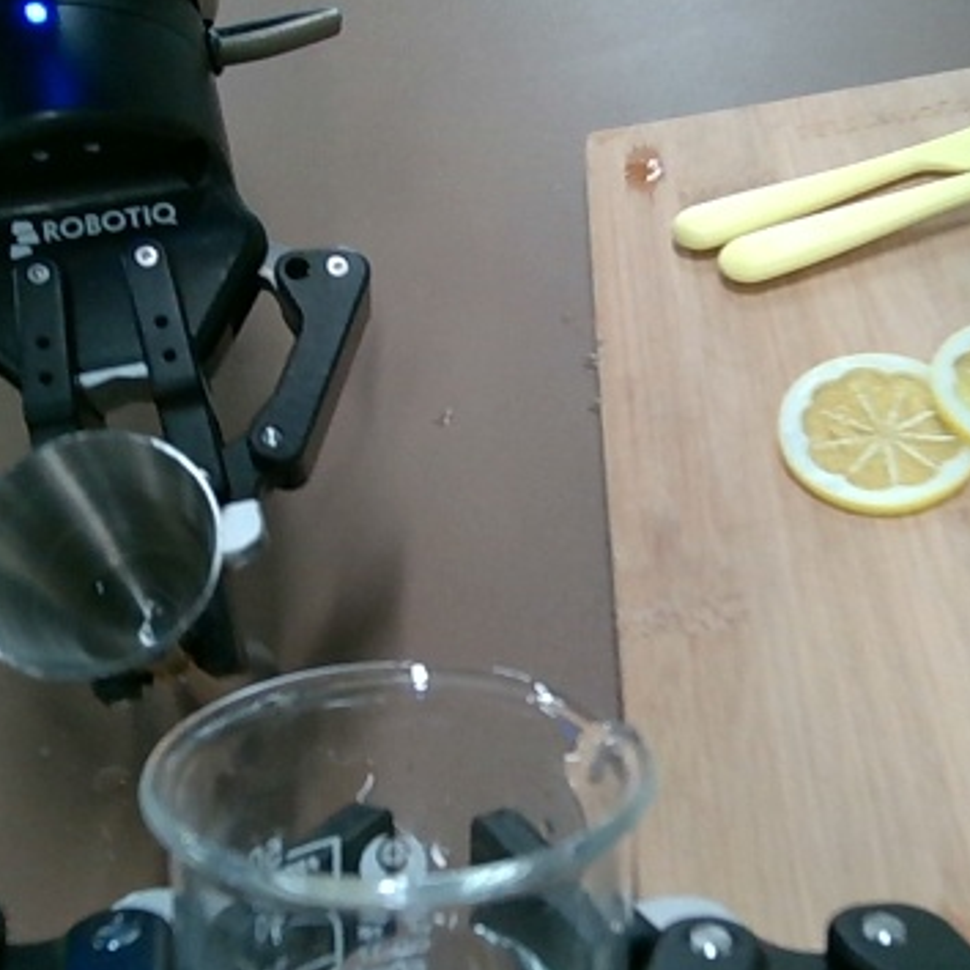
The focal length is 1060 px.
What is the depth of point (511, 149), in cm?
48.3
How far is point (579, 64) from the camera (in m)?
0.518
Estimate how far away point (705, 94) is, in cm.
47.7
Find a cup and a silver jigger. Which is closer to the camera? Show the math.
Cup: at (390, 837), depth ≈ 14.4 cm
Silver jigger: at (86, 557), depth ≈ 20.2 cm
Comparison: 14.4 < 20.2
Closer: cup
